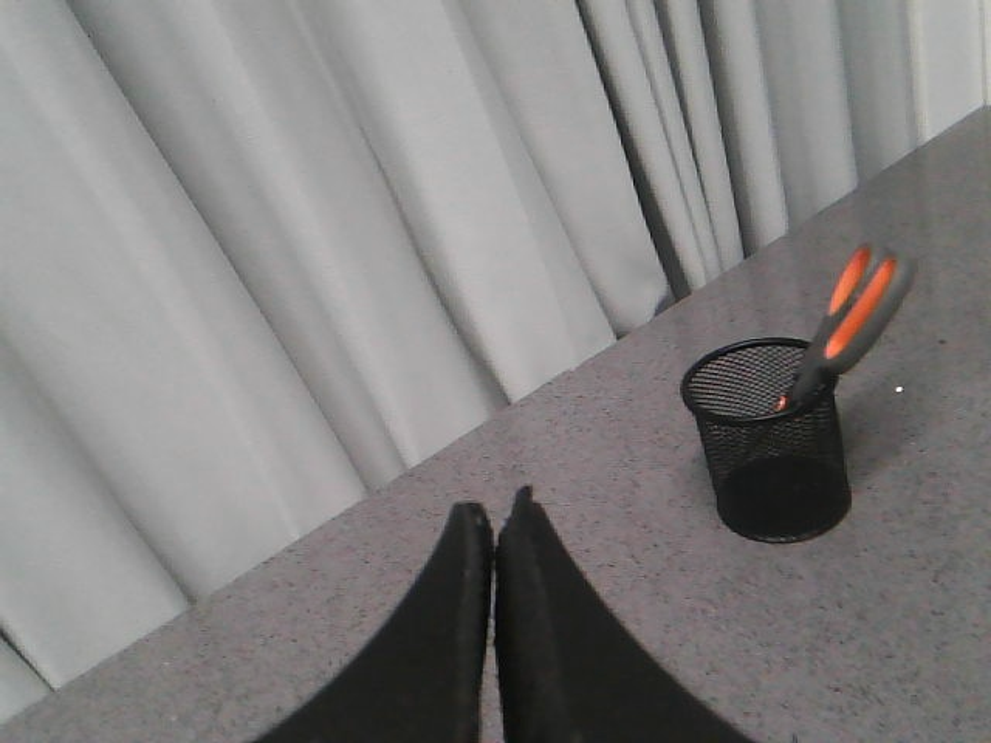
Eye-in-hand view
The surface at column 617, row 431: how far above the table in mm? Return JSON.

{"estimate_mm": 0}

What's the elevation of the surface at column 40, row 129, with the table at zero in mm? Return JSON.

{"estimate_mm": 346}

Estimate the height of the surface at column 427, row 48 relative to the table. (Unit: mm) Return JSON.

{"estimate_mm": 307}

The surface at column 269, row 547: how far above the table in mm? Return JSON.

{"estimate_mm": 0}

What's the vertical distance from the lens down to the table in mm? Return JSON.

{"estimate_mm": 357}

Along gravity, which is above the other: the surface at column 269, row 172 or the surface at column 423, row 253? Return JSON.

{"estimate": "surface at column 269, row 172"}

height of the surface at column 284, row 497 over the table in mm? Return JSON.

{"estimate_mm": 43}

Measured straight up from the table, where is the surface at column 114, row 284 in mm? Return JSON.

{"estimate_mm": 238}

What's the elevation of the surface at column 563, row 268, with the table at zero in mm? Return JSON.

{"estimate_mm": 95}

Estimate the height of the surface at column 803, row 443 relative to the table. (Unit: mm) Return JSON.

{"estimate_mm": 69}

